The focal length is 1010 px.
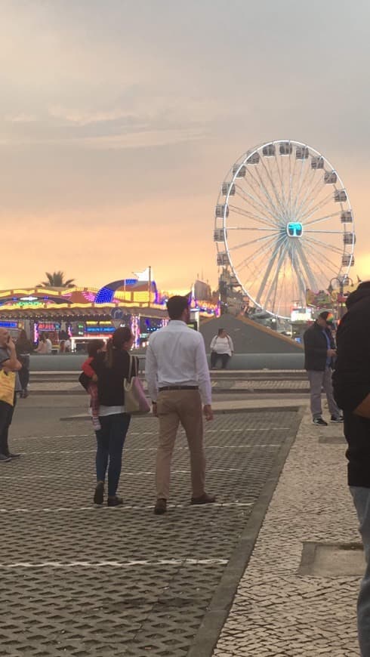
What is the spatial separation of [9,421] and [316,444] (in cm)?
386

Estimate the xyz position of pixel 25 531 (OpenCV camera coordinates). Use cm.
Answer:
(-123, 156, 782)

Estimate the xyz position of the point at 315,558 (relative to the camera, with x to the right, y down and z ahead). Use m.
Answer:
(0.82, 1.45, 6.39)

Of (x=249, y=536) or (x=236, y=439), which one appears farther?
(x=236, y=439)

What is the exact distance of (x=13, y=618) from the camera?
5.25m

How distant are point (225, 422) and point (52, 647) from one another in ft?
41.8

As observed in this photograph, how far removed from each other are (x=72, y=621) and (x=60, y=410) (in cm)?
1724

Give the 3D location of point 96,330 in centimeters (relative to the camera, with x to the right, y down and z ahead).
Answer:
(-593, 13, 6781)

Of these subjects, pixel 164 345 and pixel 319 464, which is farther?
pixel 319 464

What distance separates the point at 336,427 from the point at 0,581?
9.64 m

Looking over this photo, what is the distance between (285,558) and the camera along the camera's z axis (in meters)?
6.43

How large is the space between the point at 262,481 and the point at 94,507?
2015mm

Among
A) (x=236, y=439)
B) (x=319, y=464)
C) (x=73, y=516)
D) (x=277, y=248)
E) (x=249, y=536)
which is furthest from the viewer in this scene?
(x=277, y=248)

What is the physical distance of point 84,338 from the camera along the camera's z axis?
60656mm

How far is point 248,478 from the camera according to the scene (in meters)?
10.4

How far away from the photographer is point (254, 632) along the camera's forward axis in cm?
480

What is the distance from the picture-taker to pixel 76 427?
693 inches

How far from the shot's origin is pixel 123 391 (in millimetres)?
9109

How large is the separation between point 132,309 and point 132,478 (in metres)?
53.3

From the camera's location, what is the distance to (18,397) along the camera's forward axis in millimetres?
27203

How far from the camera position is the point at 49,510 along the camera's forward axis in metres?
8.75

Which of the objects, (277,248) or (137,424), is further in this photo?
(277,248)

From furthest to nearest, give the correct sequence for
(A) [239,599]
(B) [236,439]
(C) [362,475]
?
(B) [236,439] > (A) [239,599] > (C) [362,475]
